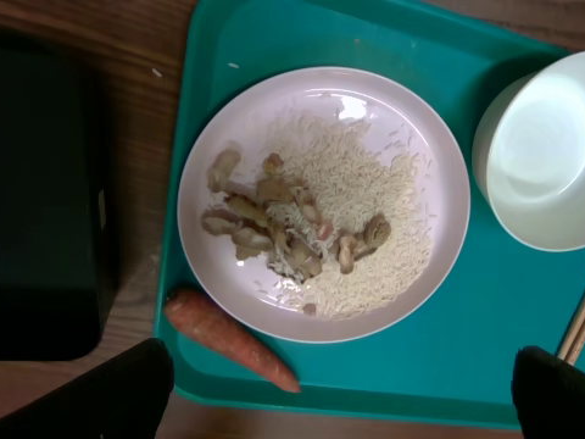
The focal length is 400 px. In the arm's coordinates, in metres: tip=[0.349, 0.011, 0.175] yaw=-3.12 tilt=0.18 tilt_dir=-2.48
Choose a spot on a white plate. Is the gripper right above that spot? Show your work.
White plate: pixel (410, 145)
Where the gripper would land: (301, 184)
Offset right in the image ≈ 0.070 m
Offset up in the image ≈ 0.024 m
Image right, in the arm's axes = (cos(yaw), sin(yaw)) = (cos(-3.12), sin(-3.12)) = (-1.000, -0.022)
Image up, in the arm's axes = (-sin(yaw), cos(yaw)) = (0.022, -1.000)
Move = offset right × image right + offset up × image up = 0.070 × (-1.000, -0.022) + 0.024 × (0.022, -1.000) = (-0.069, -0.026) m
Goal = tip + move = (0.349, 0.011) + (-0.069, -0.026) = (0.280, -0.015) m
Length of the move = √((-0.069)² + (-0.026)²) = 0.074 m
Lined up (within 0.02 m)? 0.074 ≥ 0.02, so no
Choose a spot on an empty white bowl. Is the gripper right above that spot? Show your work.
Empty white bowl: pixel (574, 145)
Where the gripper would land: (301, 184)
Offset right in the image ≈ 0.191 m
Offset up in the image ≈ 0.021 m
Image right, in the arm's axes = (cos(yaw), sin(yaw)) = (cos(-3.12), sin(-3.12)) = (-1.000, -0.022)
Image up, in the arm's axes = (-sin(yaw), cos(yaw)) = (0.022, -1.000)
Move = offset right × image right + offset up × image up = 0.191 × (-1.000, -0.022) + 0.021 × (0.022, -1.000) = (-0.191, -0.025) m
Goal = tip + move = (0.349, 0.011) + (-0.191, -0.025) = (0.158, -0.014) m
Length of the move = √((-0.191)² + (-0.025)²) = 0.193 m
Lined up (within 0.02 m)? 0.193 ≥ 0.02, so no
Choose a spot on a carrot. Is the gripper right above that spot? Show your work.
Carrot: pixel (227, 354)
Where the gripper would land: (301, 184)
Offset right in the image ≈ -0.056 m
Offset up in the image ≈ -0.119 m
Image right, in the arm's axes = (cos(yaw), sin(yaw)) = (cos(-3.12), sin(-3.12)) = (-1.000, -0.022)
Image up, in the arm's axes = (-sin(yaw), cos(yaw)) = (0.022, -1.000)
Move = offset right × image right + offset up × image up = -0.056 × (-1.000, -0.022) + (-0.119) × (0.022, -1.000) = (0.053, 0.120) m
Goal = tip + move = (0.349, 0.011) + (0.053, 0.120) = (0.402, 0.131) m
Length of the move = √(0.053² + 0.120²) = 0.131 m
Lined up (within 0.02 m)? 0.131 ≥ 0.02, so no
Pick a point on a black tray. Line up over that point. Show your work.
Black tray: pixel (14, 194)
Where the gripper would land: (301, 184)
Offset right in the image ≈ -0.176 m
Offset up in the image ≈ -0.004 m
Image right, in the arm's axes = (cos(yaw), sin(yaw)) = (cos(-3.12), sin(-3.12)) = (-1.000, -0.022)
Image up, in the arm's axes = (-sin(yaw), cos(yaw)) = (0.022, -1.000)
Move = offset right × image right + offset up × image up = -0.176 × (-1.000, -0.022) + (-0.004) × (0.022, -1.000) = (0.176, 0.008) m
Goal = tip + move = (0.349, 0.011) + (0.176, 0.008) = (0.525, 0.019) m
Length of the move = √(0.176² + 0.008²) = 0.176 m
Lined up already (within 0.02 m)? 0.176 ≥ 0.02, so no
